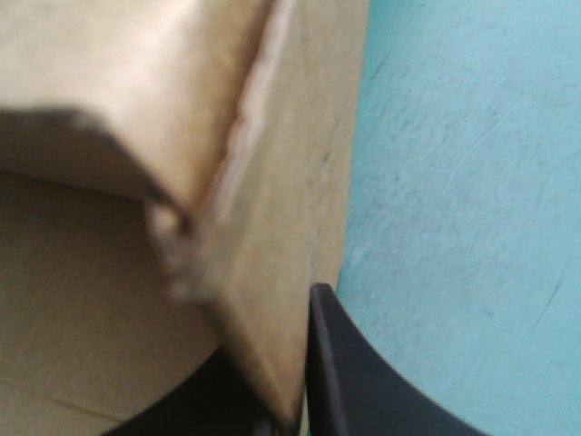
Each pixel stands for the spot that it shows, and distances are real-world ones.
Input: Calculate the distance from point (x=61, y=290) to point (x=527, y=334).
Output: roughly 0.237 metres
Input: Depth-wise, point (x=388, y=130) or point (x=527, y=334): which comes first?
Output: point (x=527, y=334)
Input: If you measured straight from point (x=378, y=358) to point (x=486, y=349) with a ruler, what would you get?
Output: roughly 0.160 metres
